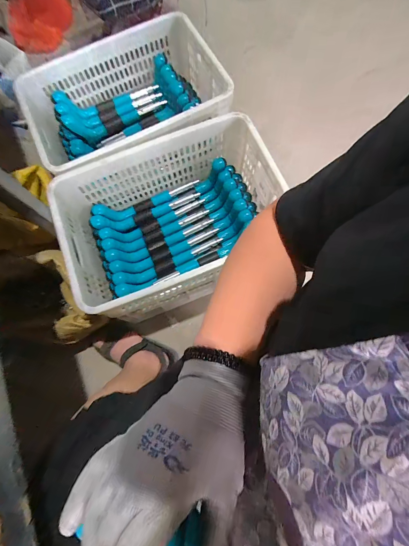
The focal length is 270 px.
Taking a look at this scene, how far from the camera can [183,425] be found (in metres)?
0.20

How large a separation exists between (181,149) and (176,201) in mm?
157

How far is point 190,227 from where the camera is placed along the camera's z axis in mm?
806

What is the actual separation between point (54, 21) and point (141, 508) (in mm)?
1748

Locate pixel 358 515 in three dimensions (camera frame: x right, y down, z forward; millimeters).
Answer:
(71, 112, 122)

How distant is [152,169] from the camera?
73.1 centimetres

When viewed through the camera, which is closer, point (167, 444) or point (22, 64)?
point (167, 444)

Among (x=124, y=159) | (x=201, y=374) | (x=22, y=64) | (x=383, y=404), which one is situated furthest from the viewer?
(x=22, y=64)

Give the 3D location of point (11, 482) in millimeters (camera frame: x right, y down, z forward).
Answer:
(-192, 209, 262)

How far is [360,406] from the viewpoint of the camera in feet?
0.43

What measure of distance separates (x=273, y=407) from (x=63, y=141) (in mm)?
1022

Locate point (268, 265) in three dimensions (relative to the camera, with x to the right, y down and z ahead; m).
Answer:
(0.067, -0.008, 0.282)

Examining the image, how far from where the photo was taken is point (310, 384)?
0.494ft

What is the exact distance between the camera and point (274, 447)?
6.50 inches

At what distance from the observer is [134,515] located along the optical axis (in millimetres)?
158

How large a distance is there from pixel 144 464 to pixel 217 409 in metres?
0.06

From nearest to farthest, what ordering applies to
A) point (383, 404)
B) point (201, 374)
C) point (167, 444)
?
1. point (383, 404)
2. point (167, 444)
3. point (201, 374)

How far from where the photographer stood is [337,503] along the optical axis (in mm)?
128

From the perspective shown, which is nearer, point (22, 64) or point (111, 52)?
point (111, 52)

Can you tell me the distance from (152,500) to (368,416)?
0.443ft

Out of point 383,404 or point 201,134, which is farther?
point 201,134

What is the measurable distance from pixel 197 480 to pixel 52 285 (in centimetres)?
74.0

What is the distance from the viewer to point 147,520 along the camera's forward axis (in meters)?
0.15
